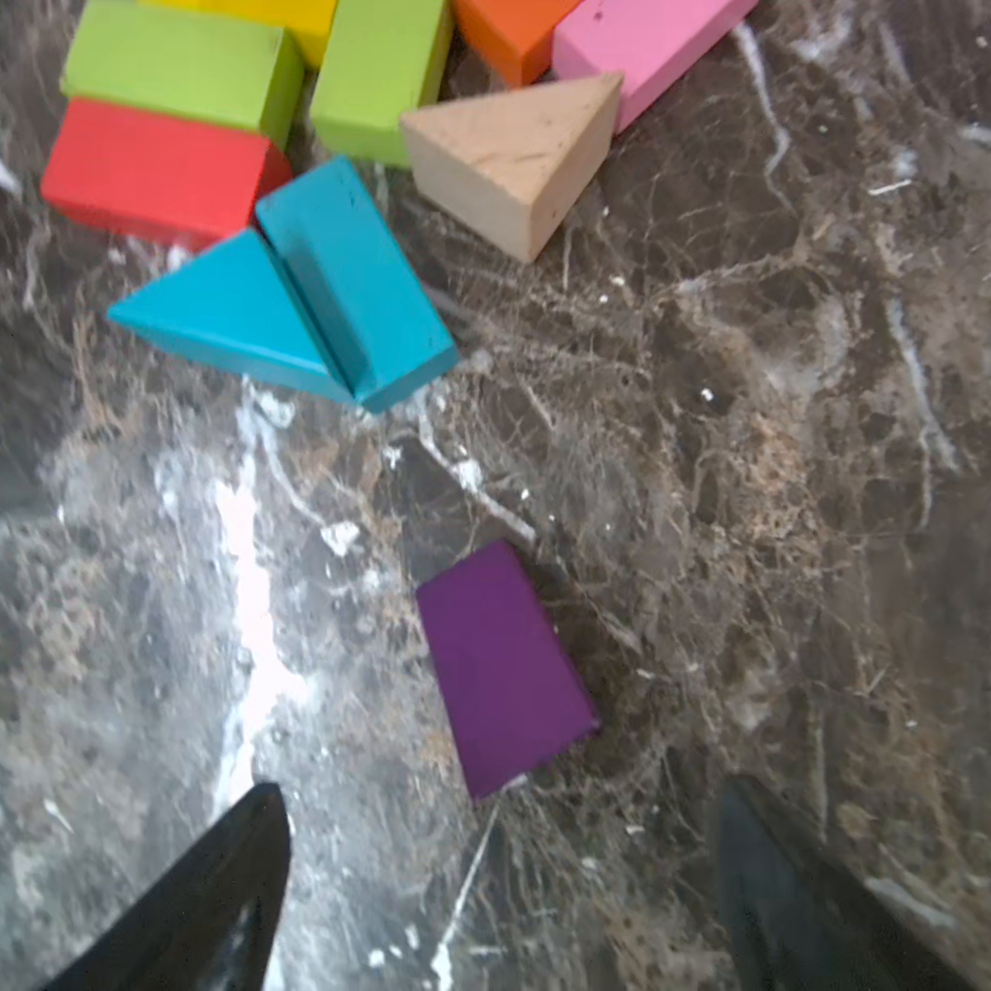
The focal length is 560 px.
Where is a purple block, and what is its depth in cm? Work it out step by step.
Location: (503, 666)
Edges: (441, 693), (557, 635)
Size in pixels = sqrt((557 - 441)^2 + (693 - 635)^2) = 130 px
Actual size ≈ 2.8 cm
Distance = focal length * actual size / size in pixels = 560 * 2.8 / 130 = 12.1 cm
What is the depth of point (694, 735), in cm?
14.7
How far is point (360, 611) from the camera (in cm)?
15.3
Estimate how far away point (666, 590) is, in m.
0.151
